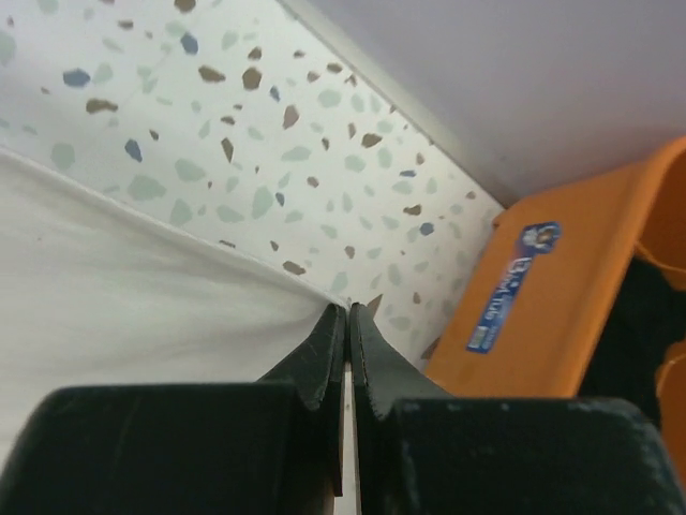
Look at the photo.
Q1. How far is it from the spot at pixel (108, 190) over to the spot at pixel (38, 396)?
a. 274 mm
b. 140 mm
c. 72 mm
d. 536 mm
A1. b. 140 mm

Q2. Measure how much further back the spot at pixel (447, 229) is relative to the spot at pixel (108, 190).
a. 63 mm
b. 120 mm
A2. b. 120 mm

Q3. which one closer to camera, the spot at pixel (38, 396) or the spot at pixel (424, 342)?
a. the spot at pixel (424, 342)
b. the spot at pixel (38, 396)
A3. b. the spot at pixel (38, 396)

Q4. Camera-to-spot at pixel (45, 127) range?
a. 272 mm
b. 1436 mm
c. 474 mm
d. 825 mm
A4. a. 272 mm

